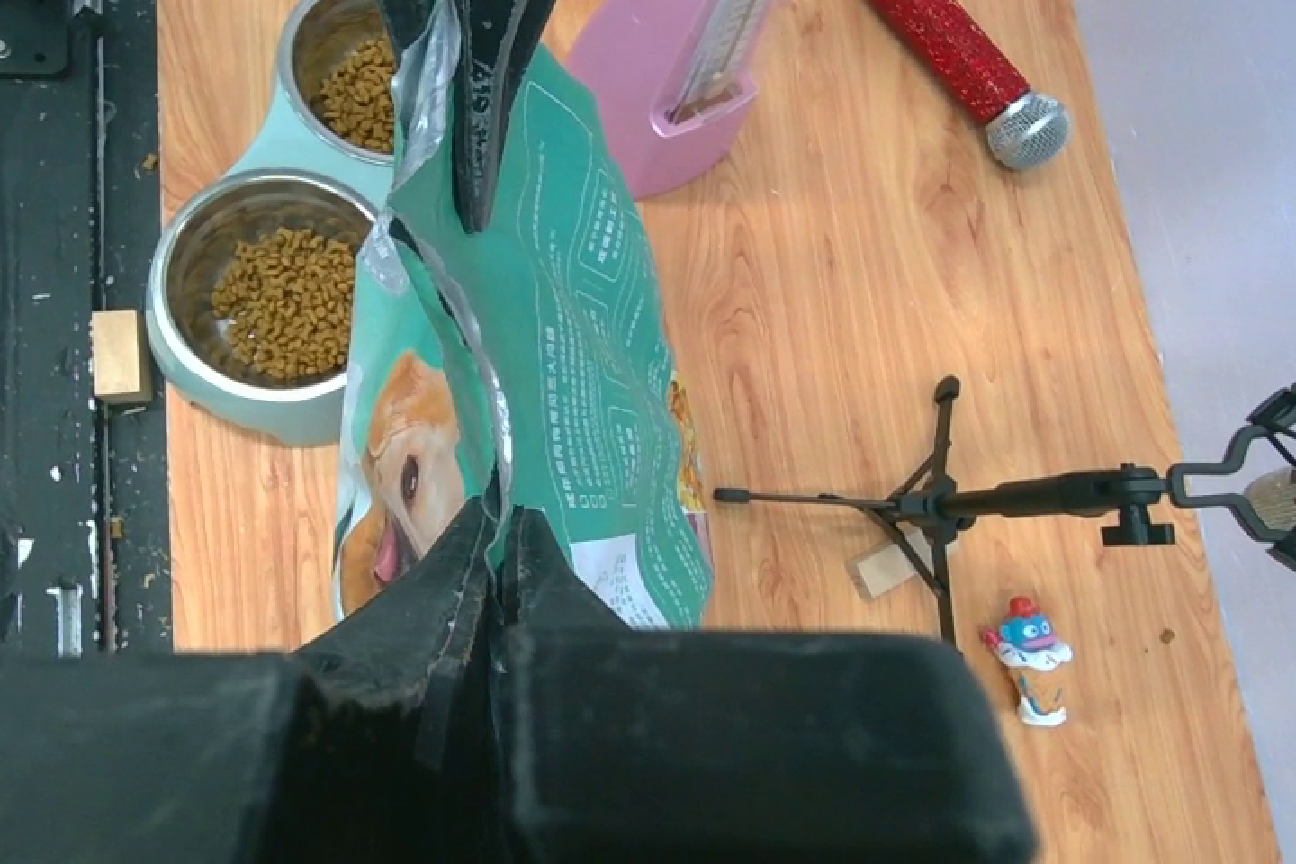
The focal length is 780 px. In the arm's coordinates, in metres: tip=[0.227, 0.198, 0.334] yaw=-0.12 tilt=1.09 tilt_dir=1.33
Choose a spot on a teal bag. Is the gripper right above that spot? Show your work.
Teal bag: at (589, 418)
Where the gripper would land: (409, 562)
Error right in the picture ≈ 0.033 m
Error up in the picture ≈ 0.033 m
Picture right, in the arm's axes = (cos(yaw), sin(yaw)) = (cos(-0.12), sin(-0.12)) = (0.993, -0.120)
Picture up, in the arm's axes = (-sin(yaw), cos(yaw)) = (0.120, 0.993)
Move = error right × picture right + error up × picture up = 0.033 × (0.993, -0.120) + 0.033 × (0.120, 0.993) = (0.037, 0.029) m
New position = tip + move = (0.227, 0.198) + (0.037, 0.029) = (0.264, 0.227) m
Distance to move = √(0.037² + 0.029²) = 0.047 m
Lined up (within 0.02 m)? 0.047 ≥ 0.02, so no
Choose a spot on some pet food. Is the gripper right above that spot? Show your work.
Pet food: at (281, 297)
Where the gripper would land: (409, 562)
Error right in the picture ≈ -0.079 m
Error up in the picture ≈ 0.150 m
Picture right, in the arm's axes = (cos(yaw), sin(yaw)) = (cos(-0.12), sin(-0.12)) = (0.993, -0.120)
Picture up, in the arm's axes = (-sin(yaw), cos(yaw)) = (0.120, 0.993)
Move = error right × picture right + error up × picture up = -0.079 × (0.993, -0.120) + 0.150 × (0.120, 0.993) = (-0.060, 0.158) m
New position = tip + move = (0.227, 0.198) + (-0.060, 0.158) = (0.167, 0.356) m
Distance to move = √((-0.060)² + 0.158²) = 0.169 m
Lined up (within 0.02 m)? 0.169 ≥ 0.02, so no
